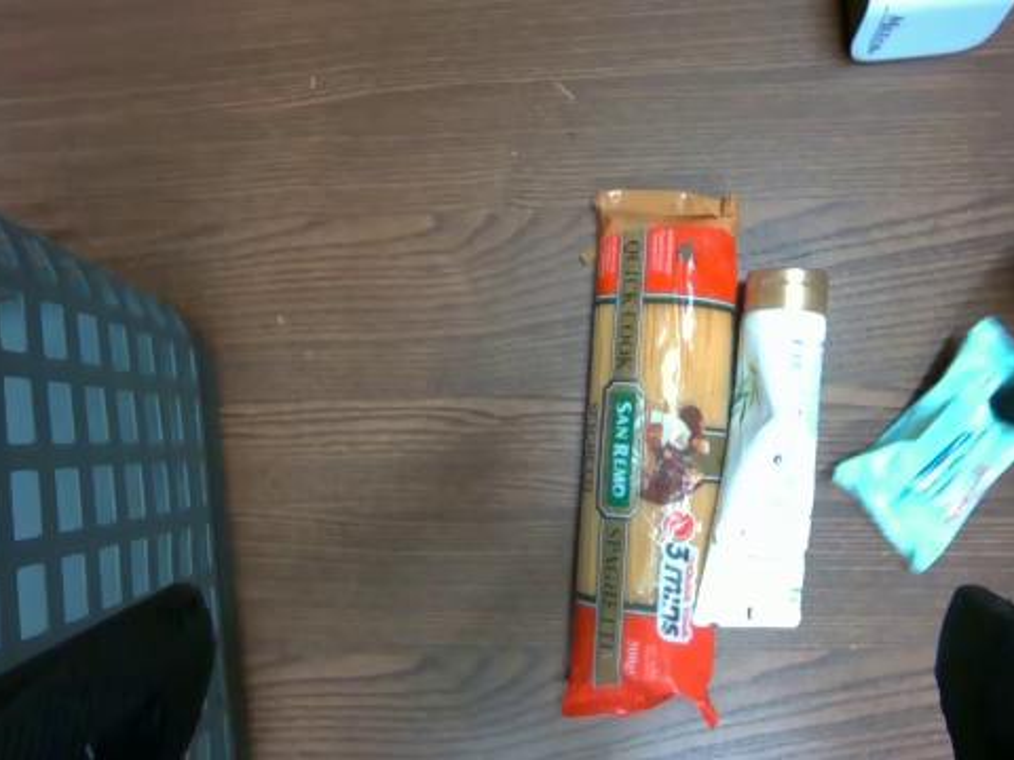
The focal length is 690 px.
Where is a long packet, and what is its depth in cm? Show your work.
Position in the image: (658, 408)
Edges: (640, 709), (674, 193)
Apparent size = √((674 - 640)² + (709 - 193)²) = 517 px
Actual size ≈ 30.9 cm
Distance = focal length × actual size / apparent size = 690 × 30.9 / 517 = 41.2 cm
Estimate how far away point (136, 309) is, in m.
0.360
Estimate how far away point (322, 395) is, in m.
0.451
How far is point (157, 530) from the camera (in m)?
0.343
